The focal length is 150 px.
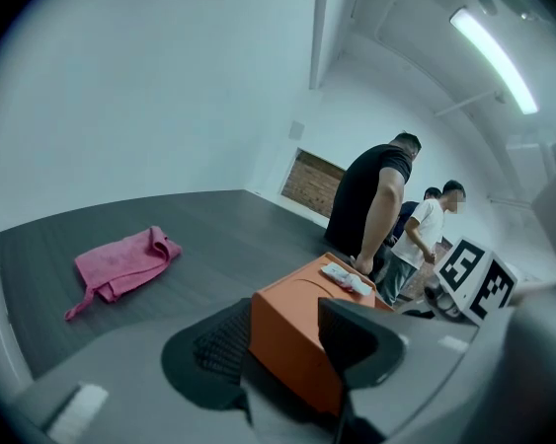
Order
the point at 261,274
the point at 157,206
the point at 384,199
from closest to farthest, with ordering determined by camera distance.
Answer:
the point at 261,274, the point at 157,206, the point at 384,199

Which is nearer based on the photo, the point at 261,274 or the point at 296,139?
the point at 261,274

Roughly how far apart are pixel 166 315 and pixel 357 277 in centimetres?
28.7

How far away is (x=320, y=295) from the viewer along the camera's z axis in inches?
7.15

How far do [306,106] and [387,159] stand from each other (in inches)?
58.80

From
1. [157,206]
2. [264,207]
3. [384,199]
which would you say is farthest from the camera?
[264,207]

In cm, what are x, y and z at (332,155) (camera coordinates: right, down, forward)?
(63.6, -79.6, 163.2)

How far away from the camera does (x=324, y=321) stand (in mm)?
80

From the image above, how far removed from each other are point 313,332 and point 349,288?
0.128 m

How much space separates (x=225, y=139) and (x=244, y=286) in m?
0.637

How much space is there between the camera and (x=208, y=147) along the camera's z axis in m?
0.534

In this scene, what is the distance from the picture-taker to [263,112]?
0.797 m

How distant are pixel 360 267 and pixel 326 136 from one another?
5.300 ft

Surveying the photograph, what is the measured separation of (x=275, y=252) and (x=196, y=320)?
0.896 ft

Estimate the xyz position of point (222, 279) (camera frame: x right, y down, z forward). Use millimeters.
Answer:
(-92, 95, 230)

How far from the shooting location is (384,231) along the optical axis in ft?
1.498

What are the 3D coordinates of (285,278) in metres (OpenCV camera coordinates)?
(0.010, 0.072, 0.181)

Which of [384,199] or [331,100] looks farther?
[331,100]

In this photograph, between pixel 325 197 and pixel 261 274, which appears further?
pixel 325 197

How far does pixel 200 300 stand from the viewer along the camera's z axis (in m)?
0.175

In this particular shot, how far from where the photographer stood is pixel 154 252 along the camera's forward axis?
0.594 feet

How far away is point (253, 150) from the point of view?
3.072ft

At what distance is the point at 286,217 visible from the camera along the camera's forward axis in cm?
84.4
